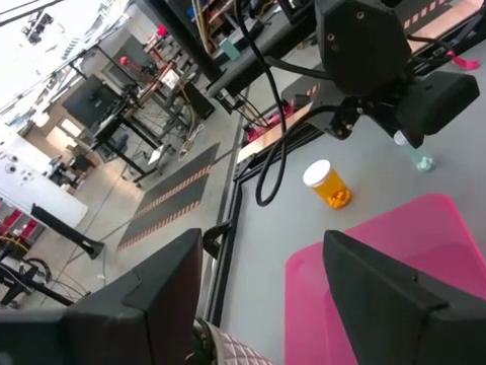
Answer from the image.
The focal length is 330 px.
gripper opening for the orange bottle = 41 millimeters.
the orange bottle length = 78 millimeters.
